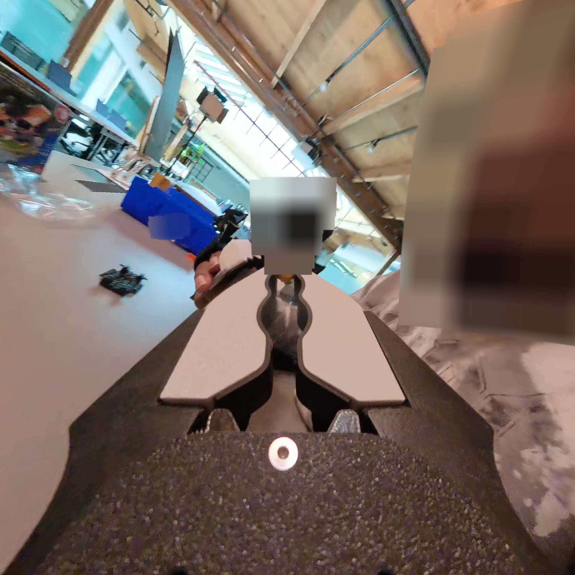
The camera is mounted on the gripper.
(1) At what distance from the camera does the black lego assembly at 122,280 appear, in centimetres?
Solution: 35.4
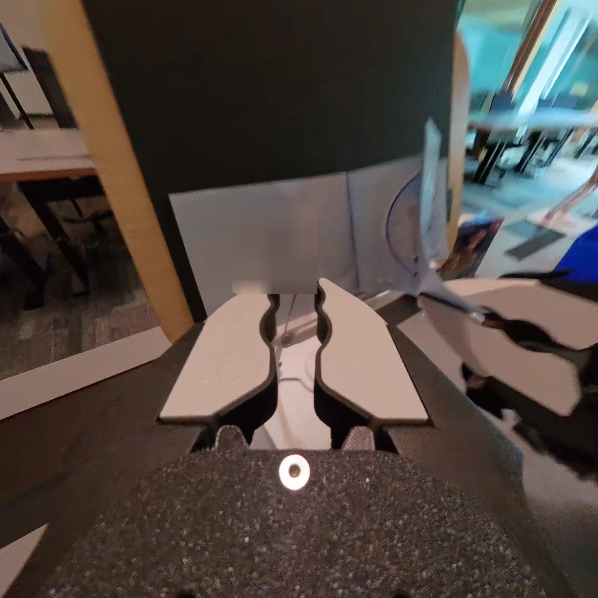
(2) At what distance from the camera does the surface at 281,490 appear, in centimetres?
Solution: 4.7
